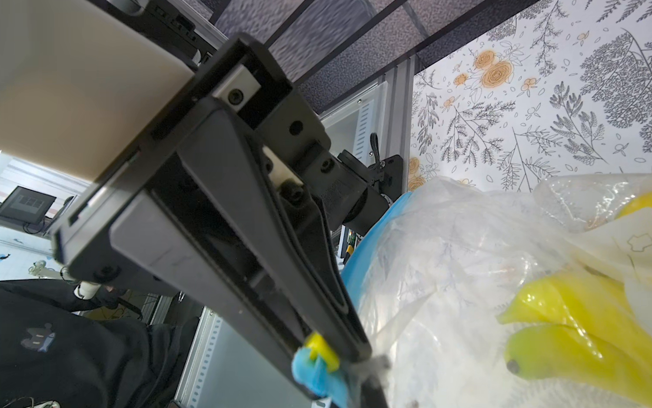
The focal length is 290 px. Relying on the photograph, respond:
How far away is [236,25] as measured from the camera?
559 mm

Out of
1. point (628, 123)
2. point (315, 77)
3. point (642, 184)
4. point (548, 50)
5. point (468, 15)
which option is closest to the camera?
point (642, 184)

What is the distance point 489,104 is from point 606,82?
0.117 meters

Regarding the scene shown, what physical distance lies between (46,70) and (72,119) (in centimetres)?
1.6

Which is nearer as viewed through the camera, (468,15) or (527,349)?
(527,349)

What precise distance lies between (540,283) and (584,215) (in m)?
0.065

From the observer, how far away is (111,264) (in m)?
0.103

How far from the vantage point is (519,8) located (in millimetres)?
424

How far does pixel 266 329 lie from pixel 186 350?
38.71 inches

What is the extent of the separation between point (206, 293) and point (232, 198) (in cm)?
2.9

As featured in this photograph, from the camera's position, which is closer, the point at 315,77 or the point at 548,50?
the point at 548,50

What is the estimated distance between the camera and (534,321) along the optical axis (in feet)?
0.699

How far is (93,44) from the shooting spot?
79mm

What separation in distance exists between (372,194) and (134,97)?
30.7 cm

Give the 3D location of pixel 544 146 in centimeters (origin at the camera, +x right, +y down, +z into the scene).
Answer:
(23.2, -5.7, 28.9)

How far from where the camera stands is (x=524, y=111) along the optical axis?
32.1cm

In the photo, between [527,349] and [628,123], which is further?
[628,123]

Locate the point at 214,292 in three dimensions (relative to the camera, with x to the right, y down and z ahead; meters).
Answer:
(-0.033, 0.025, 0.090)

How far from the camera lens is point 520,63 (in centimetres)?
35.1

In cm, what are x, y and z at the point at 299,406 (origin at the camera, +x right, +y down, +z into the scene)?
(-3.4, 25.7, 39.8)

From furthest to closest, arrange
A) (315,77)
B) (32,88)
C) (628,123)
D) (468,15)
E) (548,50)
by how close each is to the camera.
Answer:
(315,77), (468,15), (548,50), (628,123), (32,88)

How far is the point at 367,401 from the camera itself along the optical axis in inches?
2.84

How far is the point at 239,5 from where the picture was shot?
20.68 inches
